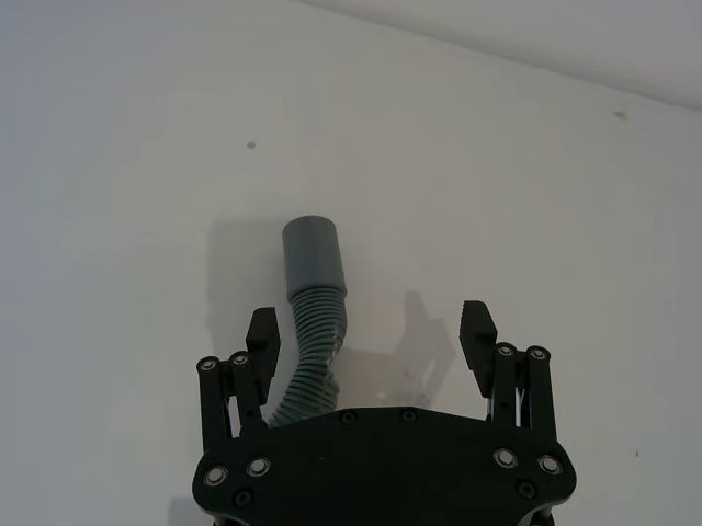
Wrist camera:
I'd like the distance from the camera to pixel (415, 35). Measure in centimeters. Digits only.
35.6

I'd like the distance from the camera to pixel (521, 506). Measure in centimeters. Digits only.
9.6

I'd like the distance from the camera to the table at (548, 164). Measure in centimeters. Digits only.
29.5

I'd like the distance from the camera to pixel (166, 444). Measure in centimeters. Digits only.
18.5

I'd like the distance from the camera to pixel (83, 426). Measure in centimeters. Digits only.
18.7

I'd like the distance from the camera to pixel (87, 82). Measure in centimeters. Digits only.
30.0

